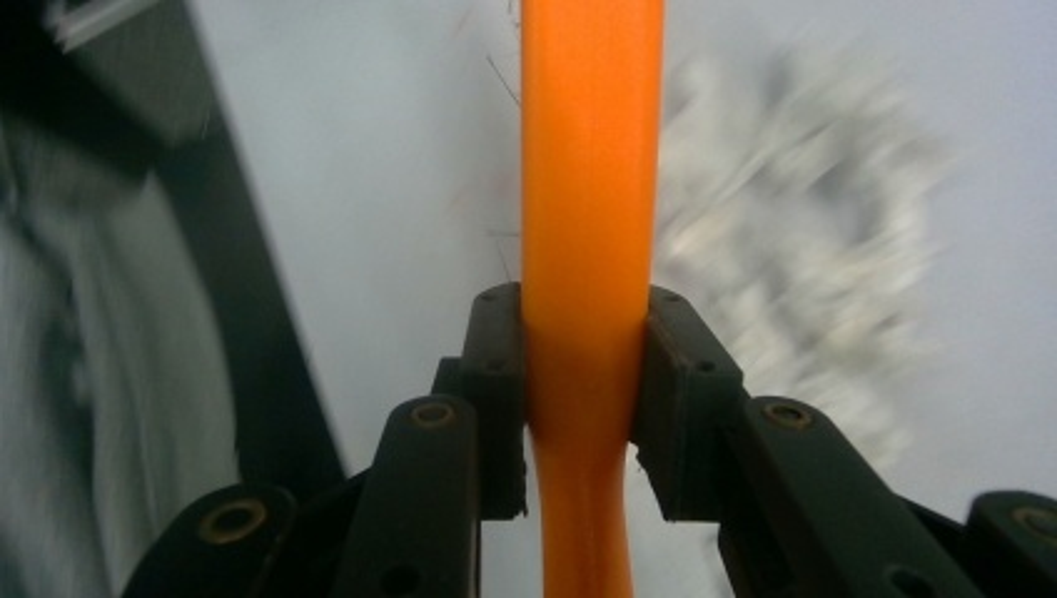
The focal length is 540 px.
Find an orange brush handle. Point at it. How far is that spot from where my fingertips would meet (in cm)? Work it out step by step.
Where the fingertips would meet: at (570, 330), depth ≈ 11.2 cm
Orange brush handle: at (589, 38), depth ≈ 7.8 cm
Ahead = object depth - fingertip depth = 7.8 - 11.2 = -3.4 cm
Right of the fingertips ≈ 0.0 cm
Down from the fingertips ≈ -4.4 cm
Distance = √(ahead² + right² + down²) = √((-3.4)² + 0.0² + (-4.4)²) = 5.6 cm
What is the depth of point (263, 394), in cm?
24.2
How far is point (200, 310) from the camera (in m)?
0.251
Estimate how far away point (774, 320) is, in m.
0.208
